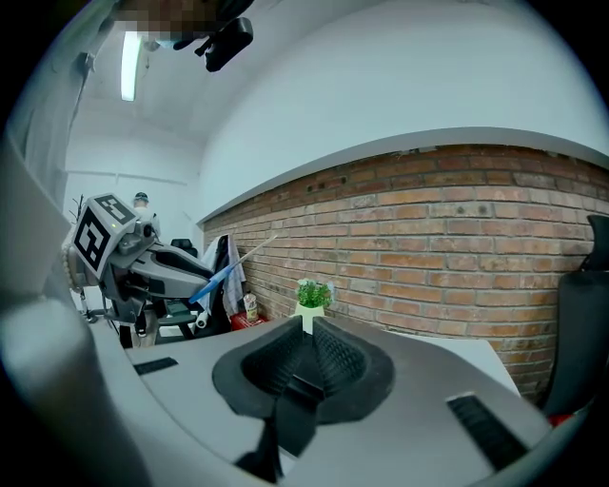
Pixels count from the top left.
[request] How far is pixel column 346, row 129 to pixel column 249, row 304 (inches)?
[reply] 44.9 inches
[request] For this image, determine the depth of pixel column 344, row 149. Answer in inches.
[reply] 19.0 inches
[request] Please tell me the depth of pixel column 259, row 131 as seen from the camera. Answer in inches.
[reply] 34.1 inches
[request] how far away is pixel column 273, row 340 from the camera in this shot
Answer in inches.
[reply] 2.8 inches
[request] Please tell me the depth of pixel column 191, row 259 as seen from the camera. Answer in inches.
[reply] 7.5 inches
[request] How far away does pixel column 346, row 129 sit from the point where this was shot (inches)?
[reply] 18.4 inches
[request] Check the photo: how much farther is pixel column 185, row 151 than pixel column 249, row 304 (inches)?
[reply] 38.9 inches
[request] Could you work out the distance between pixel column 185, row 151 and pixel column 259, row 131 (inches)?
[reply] 93.3 inches
